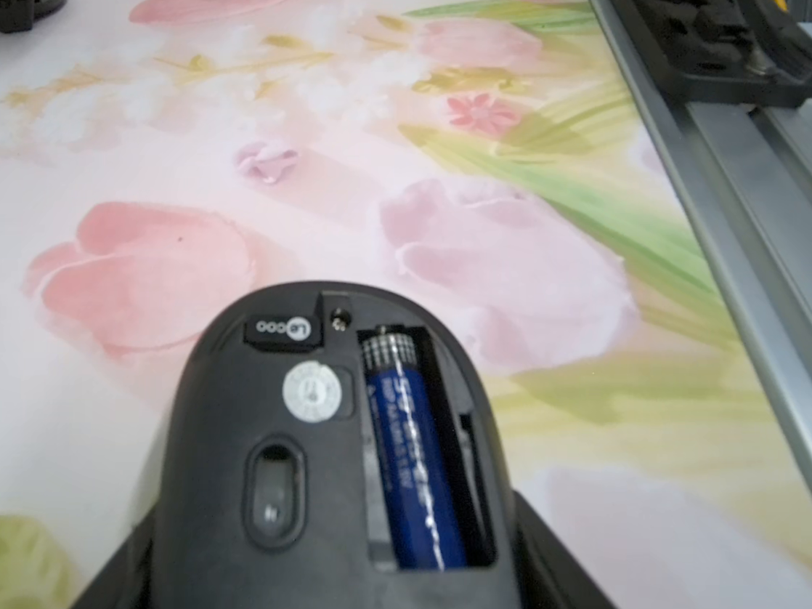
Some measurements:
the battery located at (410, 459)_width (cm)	1.0
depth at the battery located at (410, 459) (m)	0.075
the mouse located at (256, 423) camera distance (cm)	7.5
